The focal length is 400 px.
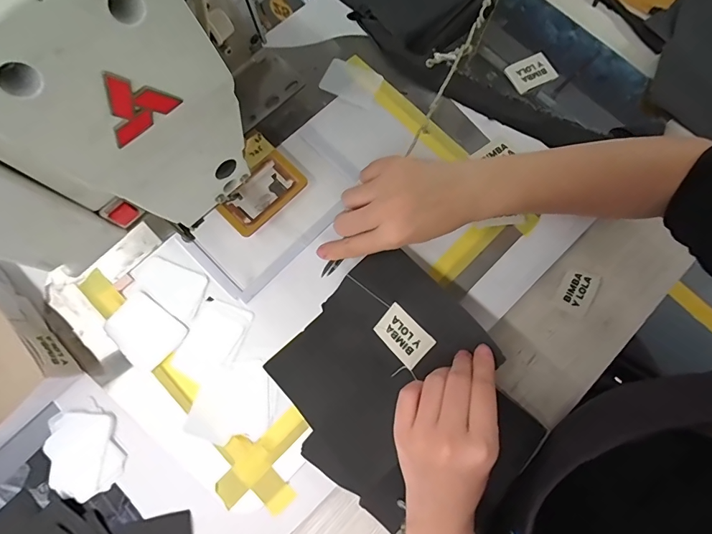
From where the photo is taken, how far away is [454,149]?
0.41 metres

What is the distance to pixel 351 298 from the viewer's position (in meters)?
0.36

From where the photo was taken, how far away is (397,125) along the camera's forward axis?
41.4 cm

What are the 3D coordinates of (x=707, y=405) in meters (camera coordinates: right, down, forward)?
(0.208, 0.082, 0.222)

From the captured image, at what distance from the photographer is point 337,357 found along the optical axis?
0.36 m

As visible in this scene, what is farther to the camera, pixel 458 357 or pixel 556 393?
pixel 556 393

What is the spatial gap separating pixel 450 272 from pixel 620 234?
0.19 meters

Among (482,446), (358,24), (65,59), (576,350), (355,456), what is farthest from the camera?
(358,24)

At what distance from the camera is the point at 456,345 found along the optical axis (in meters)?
0.32

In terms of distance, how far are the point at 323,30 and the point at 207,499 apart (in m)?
0.47

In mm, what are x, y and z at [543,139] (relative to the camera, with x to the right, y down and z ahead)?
(198, -134, 407)

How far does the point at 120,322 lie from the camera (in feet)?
1.26

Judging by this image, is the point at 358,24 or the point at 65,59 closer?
the point at 65,59

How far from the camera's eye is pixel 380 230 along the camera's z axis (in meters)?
0.31

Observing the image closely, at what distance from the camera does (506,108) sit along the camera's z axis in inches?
16.20

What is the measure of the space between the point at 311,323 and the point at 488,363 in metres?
0.17

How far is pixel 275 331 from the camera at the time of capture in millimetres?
377

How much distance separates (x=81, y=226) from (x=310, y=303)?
7.38 inches

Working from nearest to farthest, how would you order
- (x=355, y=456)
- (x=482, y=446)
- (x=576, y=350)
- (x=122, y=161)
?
(x=122, y=161) → (x=482, y=446) → (x=355, y=456) → (x=576, y=350)

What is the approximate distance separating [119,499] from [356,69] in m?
0.46

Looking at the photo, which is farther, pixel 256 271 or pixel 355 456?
pixel 256 271

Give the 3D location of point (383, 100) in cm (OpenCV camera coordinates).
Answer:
(3.1, -17.8, 42.6)

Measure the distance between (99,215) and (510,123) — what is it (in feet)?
1.23
